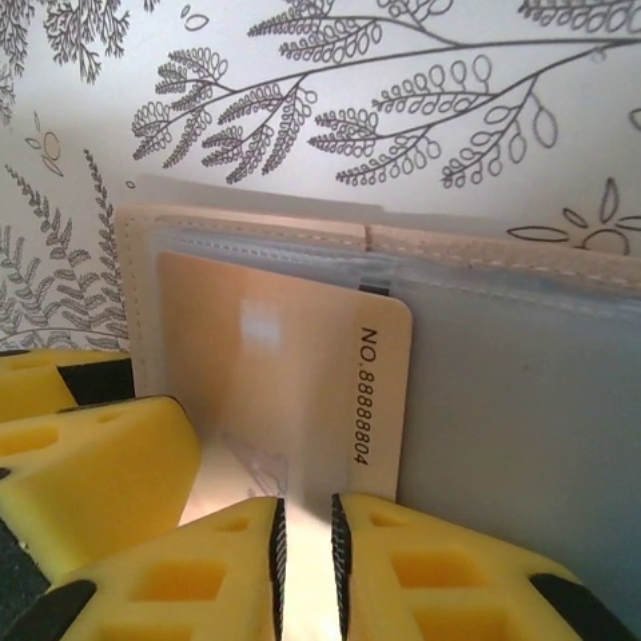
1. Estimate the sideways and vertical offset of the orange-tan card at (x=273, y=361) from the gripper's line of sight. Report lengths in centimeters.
left 0.7; up 2.5
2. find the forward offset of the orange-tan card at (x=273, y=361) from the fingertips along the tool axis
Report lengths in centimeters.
1.4
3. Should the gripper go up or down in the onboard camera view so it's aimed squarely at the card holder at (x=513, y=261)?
up
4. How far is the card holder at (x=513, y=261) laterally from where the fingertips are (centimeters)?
right 2.8
